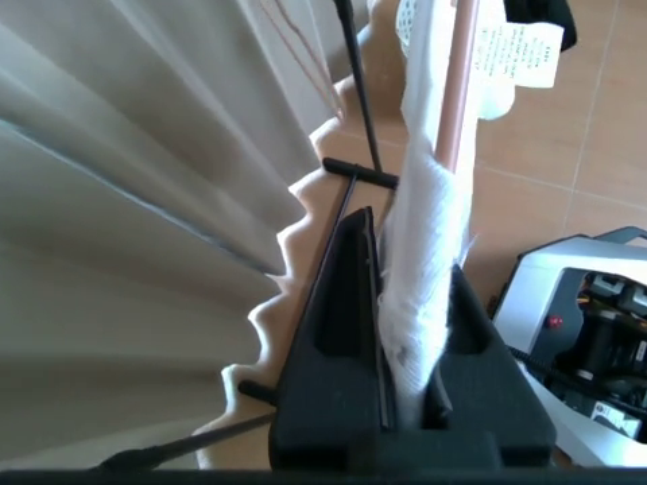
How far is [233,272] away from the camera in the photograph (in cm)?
110.1

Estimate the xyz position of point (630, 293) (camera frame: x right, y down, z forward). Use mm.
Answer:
(741, 122, 1009)

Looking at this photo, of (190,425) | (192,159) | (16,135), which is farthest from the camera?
(190,425)

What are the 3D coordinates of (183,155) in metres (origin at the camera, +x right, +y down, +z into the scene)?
(-0.247, -0.155, 0.800)

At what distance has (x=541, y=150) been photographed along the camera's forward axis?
1343 millimetres

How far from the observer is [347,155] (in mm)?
1483

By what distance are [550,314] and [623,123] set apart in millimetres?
749

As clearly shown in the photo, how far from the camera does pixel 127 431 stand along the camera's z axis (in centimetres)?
85.3

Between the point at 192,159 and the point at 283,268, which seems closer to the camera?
the point at 192,159

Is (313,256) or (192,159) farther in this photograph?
(313,256)

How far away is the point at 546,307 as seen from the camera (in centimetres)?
98.4

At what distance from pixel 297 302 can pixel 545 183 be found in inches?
33.67

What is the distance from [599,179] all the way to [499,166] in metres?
0.296

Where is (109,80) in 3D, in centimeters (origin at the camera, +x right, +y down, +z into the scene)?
(-27.7, -21.2, 58.8)

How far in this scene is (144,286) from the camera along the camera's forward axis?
0.814 m

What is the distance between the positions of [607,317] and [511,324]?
0.740 ft

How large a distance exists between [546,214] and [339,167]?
2.187 ft

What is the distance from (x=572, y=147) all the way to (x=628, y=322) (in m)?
0.617

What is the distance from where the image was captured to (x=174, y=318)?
93.1cm

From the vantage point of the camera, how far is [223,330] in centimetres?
117.4

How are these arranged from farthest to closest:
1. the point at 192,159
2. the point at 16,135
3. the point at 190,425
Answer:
the point at 190,425, the point at 192,159, the point at 16,135

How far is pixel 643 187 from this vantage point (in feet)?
4.071

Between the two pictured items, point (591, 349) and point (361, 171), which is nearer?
point (591, 349)
